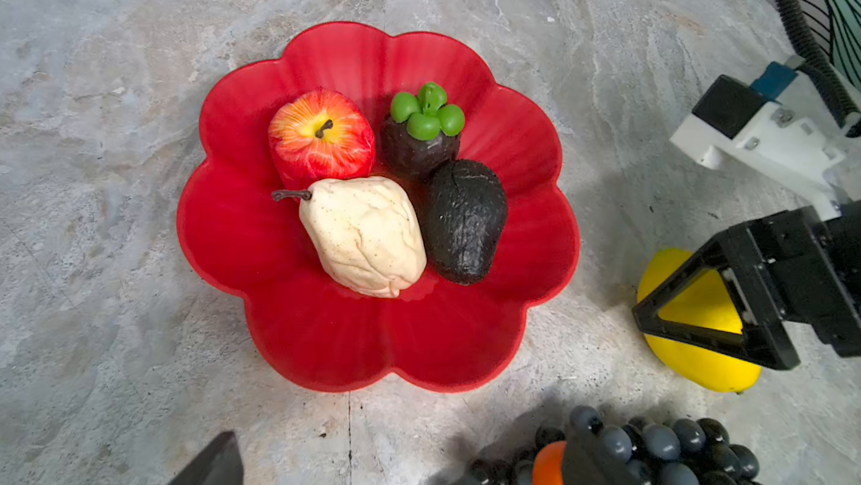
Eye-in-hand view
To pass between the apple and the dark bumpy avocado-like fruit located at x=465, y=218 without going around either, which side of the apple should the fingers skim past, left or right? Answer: right
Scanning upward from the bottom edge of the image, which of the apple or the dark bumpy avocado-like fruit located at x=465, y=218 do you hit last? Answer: the apple
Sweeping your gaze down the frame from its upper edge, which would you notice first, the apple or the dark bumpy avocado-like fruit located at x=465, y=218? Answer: the apple
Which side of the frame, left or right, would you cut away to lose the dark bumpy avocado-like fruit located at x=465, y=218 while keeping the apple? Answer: right
